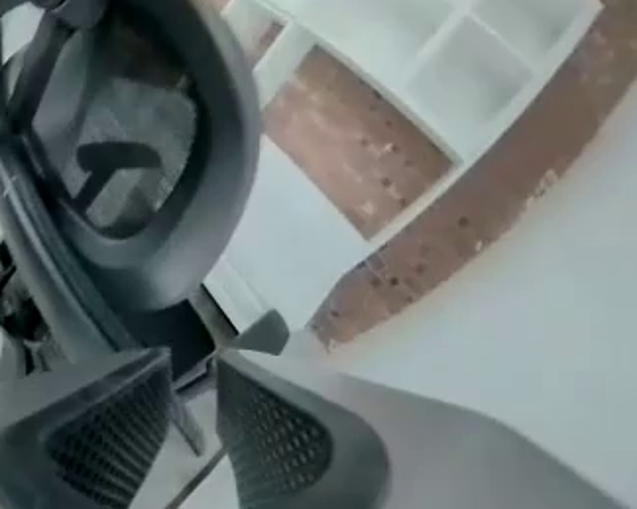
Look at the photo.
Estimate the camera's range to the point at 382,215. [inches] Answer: 49.5 inches or so.
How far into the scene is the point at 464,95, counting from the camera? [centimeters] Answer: About 96.9 centimeters from the camera.
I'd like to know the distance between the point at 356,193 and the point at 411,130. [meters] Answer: Roughly 0.325 meters in a straight line.
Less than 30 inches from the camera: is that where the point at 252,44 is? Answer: Nope
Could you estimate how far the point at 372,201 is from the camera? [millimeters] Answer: I'd say 1251 millimeters.
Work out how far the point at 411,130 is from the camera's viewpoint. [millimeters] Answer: I'd estimate 1131 millimeters.
